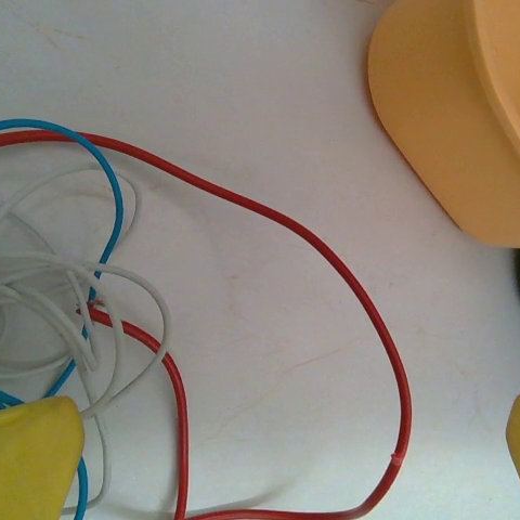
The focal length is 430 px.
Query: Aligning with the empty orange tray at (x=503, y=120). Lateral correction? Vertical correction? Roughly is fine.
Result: Right: 3 in and up: 2 in.
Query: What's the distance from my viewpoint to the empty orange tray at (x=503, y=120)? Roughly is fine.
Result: Around 6 in.
